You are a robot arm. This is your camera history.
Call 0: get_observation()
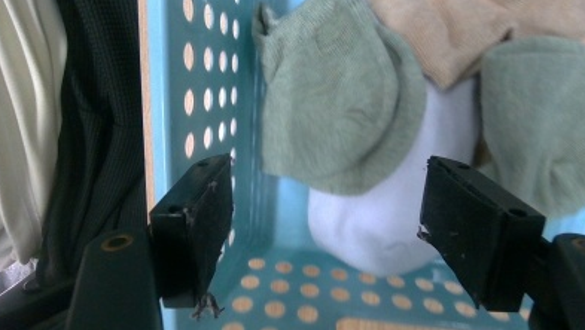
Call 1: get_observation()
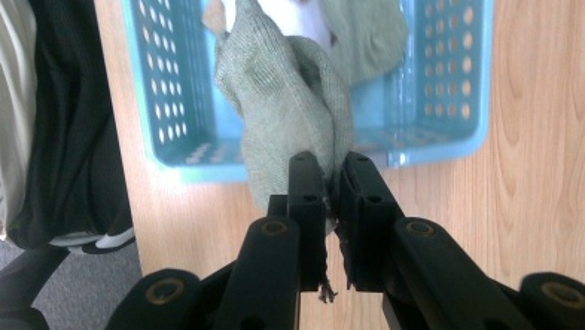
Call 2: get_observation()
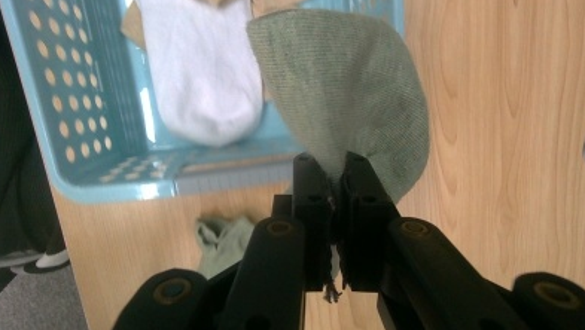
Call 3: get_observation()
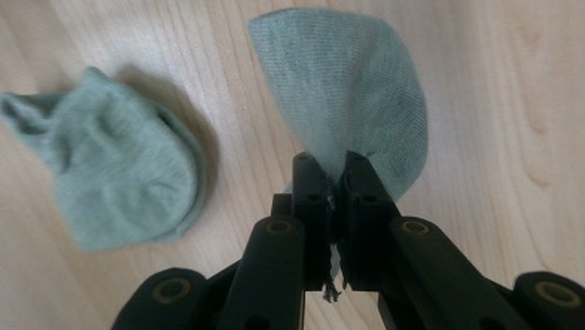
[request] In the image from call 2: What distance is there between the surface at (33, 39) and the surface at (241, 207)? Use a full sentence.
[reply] The direct distance between the surface at (33, 39) and the surface at (241, 207) works out to 17.9 cm.
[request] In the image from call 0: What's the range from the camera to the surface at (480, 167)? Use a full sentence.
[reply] The z-distance from the camera to the surface at (480, 167) is 15.0 cm.
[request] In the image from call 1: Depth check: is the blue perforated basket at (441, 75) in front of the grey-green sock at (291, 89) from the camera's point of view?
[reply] No.
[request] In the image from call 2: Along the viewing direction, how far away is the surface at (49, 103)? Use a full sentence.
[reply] Relative to the camera, the surface at (49, 103) sits at a depth of 18.0 cm.
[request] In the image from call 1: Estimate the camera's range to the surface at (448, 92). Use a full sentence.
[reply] The surface at (448, 92) is at a depth of 22.9 cm.
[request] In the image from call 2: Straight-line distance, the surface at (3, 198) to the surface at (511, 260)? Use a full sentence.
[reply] The real-world distance between the surface at (3, 198) and the surface at (511, 260) is approximately 50.3 cm.
